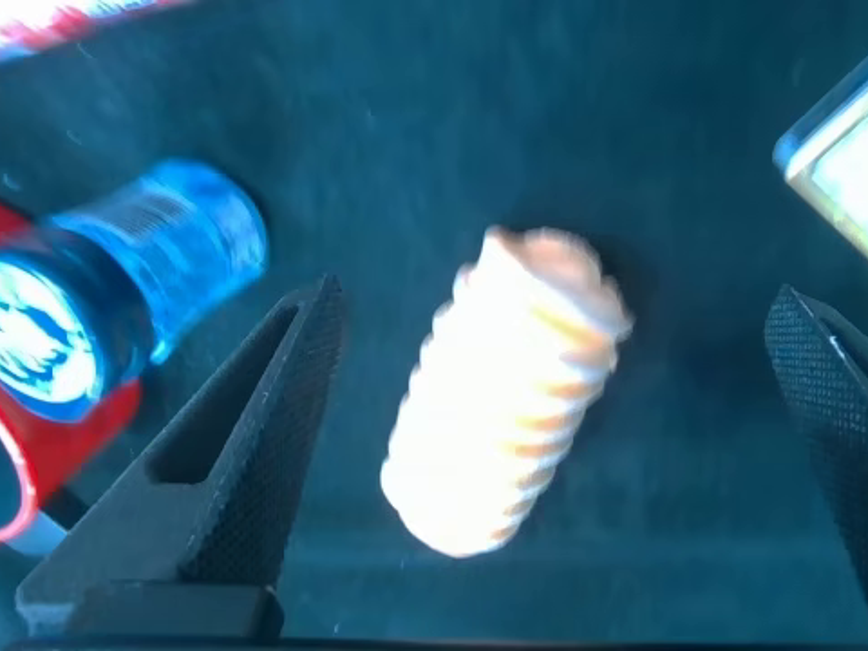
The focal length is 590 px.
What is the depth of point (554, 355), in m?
0.179
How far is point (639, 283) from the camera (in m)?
0.198
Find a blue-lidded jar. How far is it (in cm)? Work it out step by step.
Position in the image: (78, 299)
Edges: (67, 212), (167, 354)
Size in pixels = √((167 - 67)² + (354 - 212)²) = 174 px
Actual size ≈ 4.7 cm
Distance = focal length × actual size / size in pixels = 590 × 4.7 / 174 = 15.9 cm
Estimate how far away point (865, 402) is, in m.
0.092
